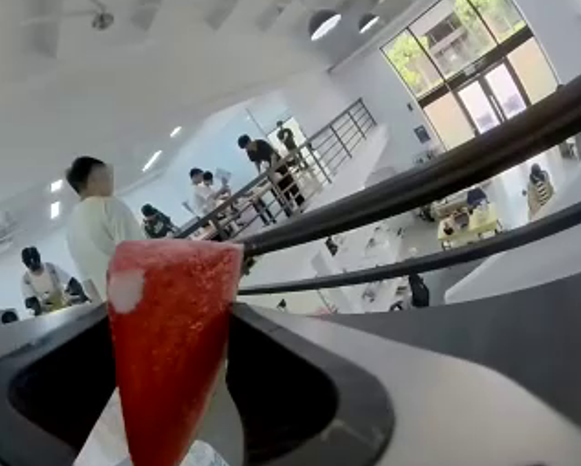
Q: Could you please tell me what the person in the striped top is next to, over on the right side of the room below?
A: The person in the striped top is next to a yellow table.
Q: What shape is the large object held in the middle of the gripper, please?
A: A wedge tapering towards the bottom
Q: Are the camera and the point at <136, 298> less than 20 centimetres apart? Yes or no?
A: yes
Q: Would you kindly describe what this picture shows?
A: A tilted view from a gripper holding a red tapered object, with people standing and working in a bright, two-level indoor space with railings behind it.
Q: Quick one: depth of the red wedge near <165, 345> in centimetres?
A: 8.1
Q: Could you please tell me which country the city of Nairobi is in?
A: Kenya
Q: depth of the point at <200, 375> relative to the point at <43, 338>, how much more
I need it in centimetres.
A: 3.5
Q: what is distance of the point at <153, 347> to the camera
I need it in centimetres.
A: 7.9
